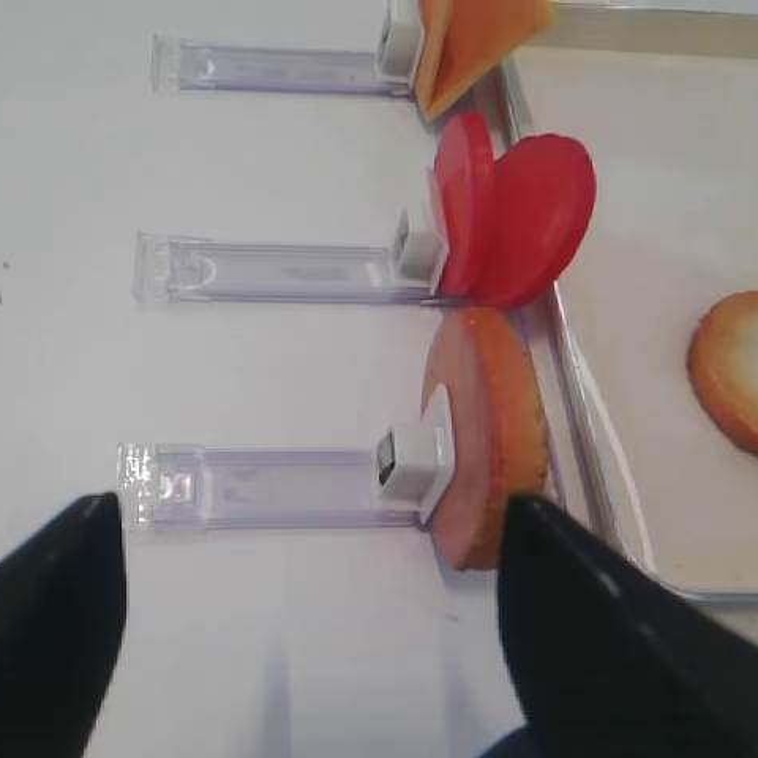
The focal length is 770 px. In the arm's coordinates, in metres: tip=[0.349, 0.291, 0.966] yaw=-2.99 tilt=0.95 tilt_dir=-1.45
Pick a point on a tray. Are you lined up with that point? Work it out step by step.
Tray: at (697, 138)
Spot straight below the gripper: (285, 712)
Offset right in the picture ≈ 0.242 m
Offset up in the picture ≈ 0.308 m
Picture right, in the arm's axes = (cos(yaw), sin(yaw)) = (cos(-2.99), sin(-2.99)) = (-0.989, -0.151)
Picture up, in the arm's axes = (-sin(yaw), cos(yaw)) = (0.151, -0.989)
Move = offset right × picture right + offset up × picture up = 0.242 × (-0.989, -0.151) + 0.308 × (0.151, -0.989) = (-0.193, -0.341) m
Target = tip + move = (0.349, 0.291) + (-0.193, -0.341) = (0.156, -0.050) m
Length of the move = √((-0.193)² + (-0.341)²) = 0.392 m
Lined up (within 0.02 m)? 0.392 ≥ 0.02, so no
